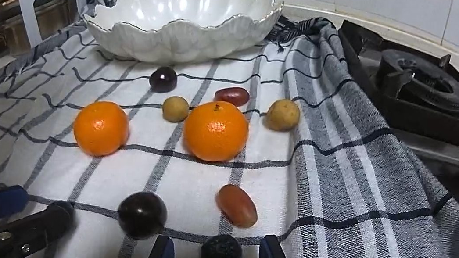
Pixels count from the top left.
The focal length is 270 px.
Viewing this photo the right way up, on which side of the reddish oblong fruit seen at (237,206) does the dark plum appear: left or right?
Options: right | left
left
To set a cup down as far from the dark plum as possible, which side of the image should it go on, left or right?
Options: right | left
right
